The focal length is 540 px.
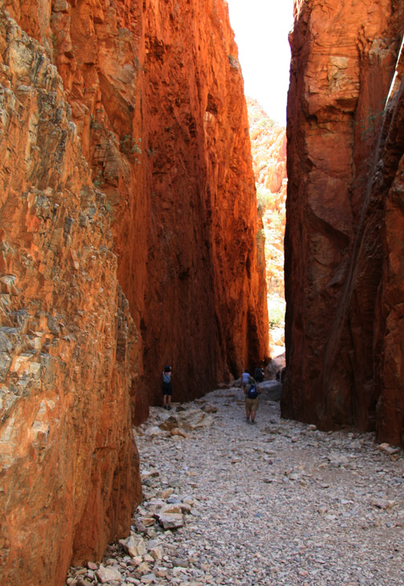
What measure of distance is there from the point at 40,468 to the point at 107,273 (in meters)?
2.74

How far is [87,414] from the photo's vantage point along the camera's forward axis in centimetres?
520

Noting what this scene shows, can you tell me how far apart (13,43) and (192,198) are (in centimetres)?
1615

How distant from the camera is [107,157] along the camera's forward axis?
36.0ft

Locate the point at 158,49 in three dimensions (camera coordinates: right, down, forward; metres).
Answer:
(-1.33, -7.48, 16.49)

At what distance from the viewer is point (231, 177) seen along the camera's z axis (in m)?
32.0

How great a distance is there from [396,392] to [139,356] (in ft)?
20.5

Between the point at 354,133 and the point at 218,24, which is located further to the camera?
the point at 218,24

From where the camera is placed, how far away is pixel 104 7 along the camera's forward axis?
35.7ft

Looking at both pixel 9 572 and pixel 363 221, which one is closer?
pixel 9 572

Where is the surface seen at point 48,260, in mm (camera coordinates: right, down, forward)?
(-1214, -260, 4299)

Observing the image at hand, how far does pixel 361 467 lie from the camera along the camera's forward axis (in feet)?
31.0

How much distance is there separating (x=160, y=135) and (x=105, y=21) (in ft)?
19.7

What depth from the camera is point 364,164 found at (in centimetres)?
1475

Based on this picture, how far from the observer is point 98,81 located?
1077cm

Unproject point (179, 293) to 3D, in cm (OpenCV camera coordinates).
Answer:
(-74, 2, 1779)

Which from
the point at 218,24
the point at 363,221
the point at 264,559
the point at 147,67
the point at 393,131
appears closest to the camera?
the point at 264,559

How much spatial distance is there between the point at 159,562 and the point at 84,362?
99.9 inches

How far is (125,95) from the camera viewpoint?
1130 centimetres

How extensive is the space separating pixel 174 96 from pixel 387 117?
8227 millimetres

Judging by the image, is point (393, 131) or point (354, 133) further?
point (354, 133)

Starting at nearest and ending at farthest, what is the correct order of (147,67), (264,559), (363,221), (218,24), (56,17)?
(264,559) → (56,17) → (363,221) → (147,67) → (218,24)

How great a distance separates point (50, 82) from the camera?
4.53 meters
